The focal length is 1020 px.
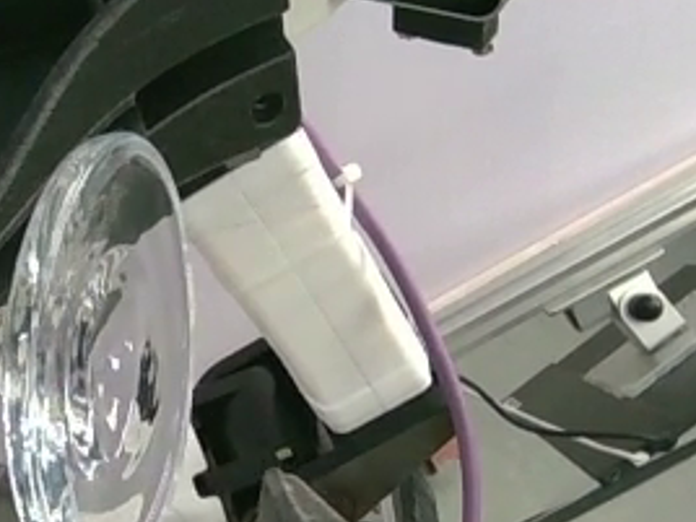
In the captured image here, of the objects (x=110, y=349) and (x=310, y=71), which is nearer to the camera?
(x=110, y=349)

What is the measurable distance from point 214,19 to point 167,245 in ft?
0.182

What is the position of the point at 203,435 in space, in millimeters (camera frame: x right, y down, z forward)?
(-71, 86, 501)

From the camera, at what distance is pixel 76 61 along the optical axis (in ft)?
0.580

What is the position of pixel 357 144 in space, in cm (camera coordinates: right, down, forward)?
(0.4, -8.2, 75.1)

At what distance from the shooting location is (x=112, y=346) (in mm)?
149

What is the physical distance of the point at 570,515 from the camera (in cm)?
322.2

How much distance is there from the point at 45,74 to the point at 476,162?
625 millimetres

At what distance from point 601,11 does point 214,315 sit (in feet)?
1.127

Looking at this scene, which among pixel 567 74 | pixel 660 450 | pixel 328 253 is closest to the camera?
pixel 328 253

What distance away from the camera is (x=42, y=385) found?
0.419 feet

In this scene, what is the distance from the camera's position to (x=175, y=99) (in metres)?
0.206

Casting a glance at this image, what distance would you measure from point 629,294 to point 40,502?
0.783 metres

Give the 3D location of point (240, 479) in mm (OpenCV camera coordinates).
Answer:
(-51, 104, 483)

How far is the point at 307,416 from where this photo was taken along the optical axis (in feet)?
1.643

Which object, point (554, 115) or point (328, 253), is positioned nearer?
point (328, 253)

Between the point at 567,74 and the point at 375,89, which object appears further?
the point at 567,74

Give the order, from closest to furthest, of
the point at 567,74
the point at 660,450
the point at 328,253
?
the point at 328,253
the point at 660,450
the point at 567,74

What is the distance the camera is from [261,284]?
0.404 metres

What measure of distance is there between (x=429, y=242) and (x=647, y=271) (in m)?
0.200

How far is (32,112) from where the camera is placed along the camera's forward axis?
172 mm

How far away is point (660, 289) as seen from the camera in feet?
3.139

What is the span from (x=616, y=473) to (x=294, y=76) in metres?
0.547
